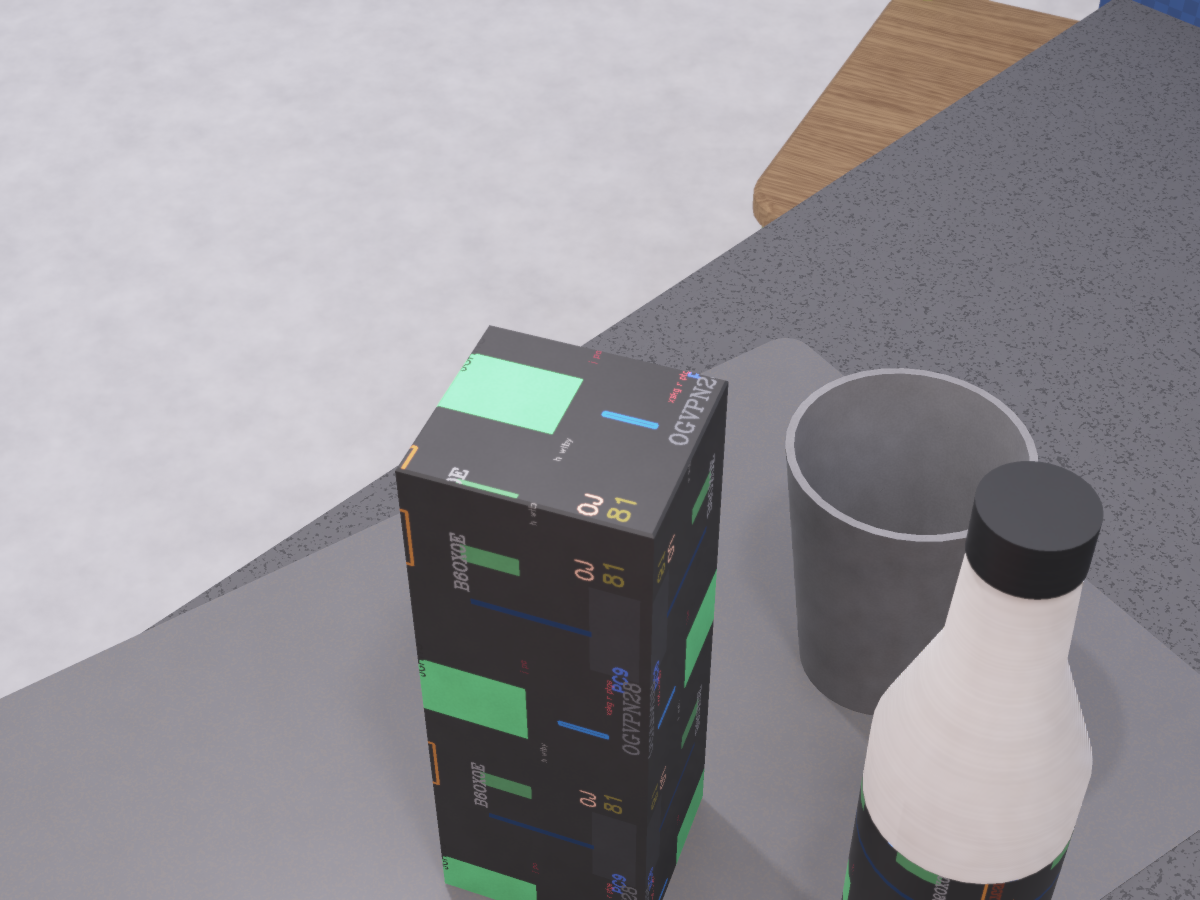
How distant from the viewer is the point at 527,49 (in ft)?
8.200

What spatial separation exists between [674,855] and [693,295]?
32.4 centimetres

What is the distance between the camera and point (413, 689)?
0.662 m

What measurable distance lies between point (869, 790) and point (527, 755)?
0.357 ft

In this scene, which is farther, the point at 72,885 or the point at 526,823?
the point at 72,885

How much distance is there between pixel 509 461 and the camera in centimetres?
46.2

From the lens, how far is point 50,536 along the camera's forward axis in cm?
180.0

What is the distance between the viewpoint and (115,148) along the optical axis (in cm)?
232.0

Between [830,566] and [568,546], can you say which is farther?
[830,566]

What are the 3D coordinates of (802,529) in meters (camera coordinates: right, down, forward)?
(0.071, 0.028, 0.602)

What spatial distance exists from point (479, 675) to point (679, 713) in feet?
0.226

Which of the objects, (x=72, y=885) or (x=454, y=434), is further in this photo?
(x=72, y=885)

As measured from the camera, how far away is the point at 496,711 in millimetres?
519

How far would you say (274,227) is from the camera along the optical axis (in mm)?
2189

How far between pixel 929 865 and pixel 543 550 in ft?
0.445

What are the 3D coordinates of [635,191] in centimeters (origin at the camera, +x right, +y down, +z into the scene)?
(4.6, -33.6, 224.2)

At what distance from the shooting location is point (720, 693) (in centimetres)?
66.0
